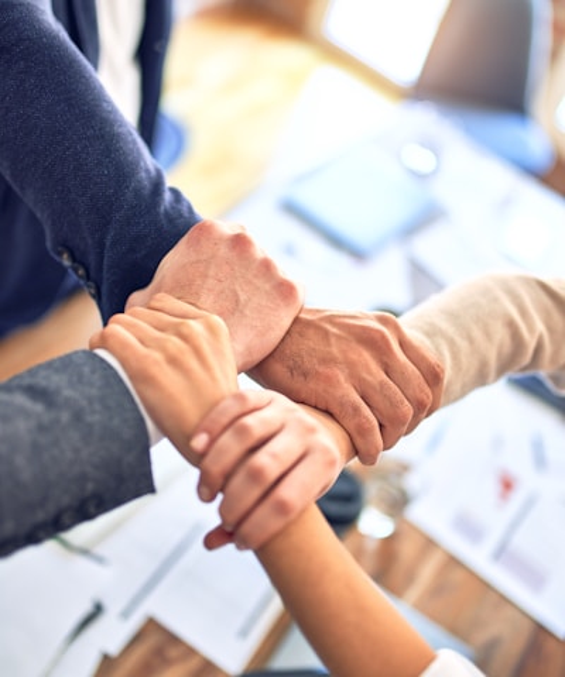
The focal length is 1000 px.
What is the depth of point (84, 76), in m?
0.719
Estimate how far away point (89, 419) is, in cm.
57.6
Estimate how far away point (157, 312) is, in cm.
65.5
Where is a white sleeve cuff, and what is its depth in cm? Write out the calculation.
Position in the image: (127, 382)
Edge pixels: (103, 349), (160, 440)
Span in the image = √((160 − 103)² + (440 − 349)²) = 107 px
Actual span ≈ 6.5 cm
Depth = focal length × actual span ÷ span in the image = 1000 × 6.5 ÷ 107 = 60.7 cm
